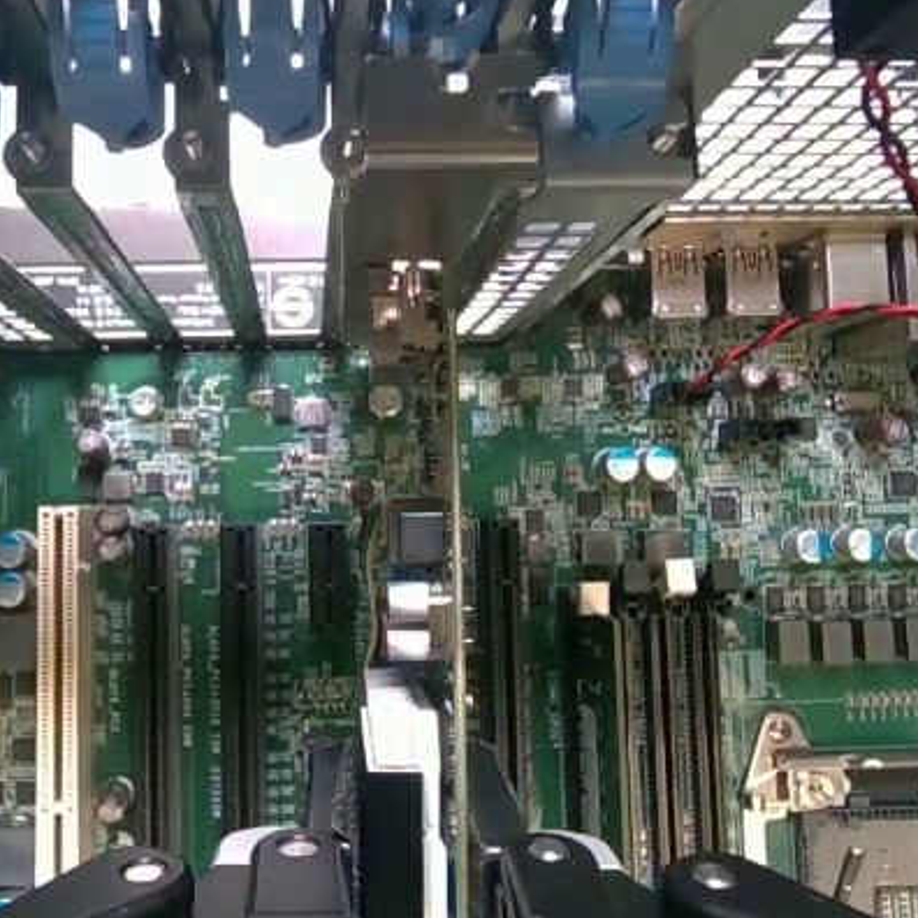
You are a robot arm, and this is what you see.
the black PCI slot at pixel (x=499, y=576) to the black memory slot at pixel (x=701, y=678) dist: 2.1 in
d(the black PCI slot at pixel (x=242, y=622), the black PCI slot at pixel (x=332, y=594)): 0.9 in
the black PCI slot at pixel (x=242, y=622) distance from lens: 8.6 in
